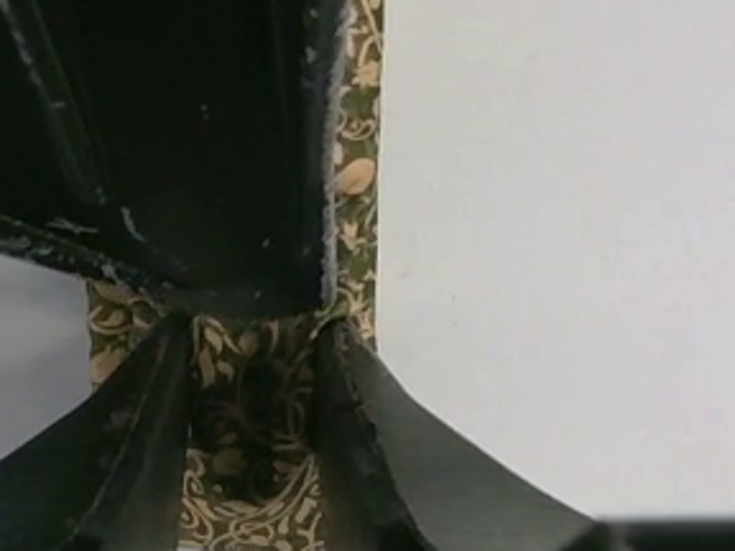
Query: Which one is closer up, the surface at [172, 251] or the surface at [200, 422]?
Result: The surface at [172, 251] is in front.
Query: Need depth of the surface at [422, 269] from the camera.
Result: 6.9 in from the camera.
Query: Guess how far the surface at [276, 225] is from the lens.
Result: Roughly 4.5 in from the viewpoint.
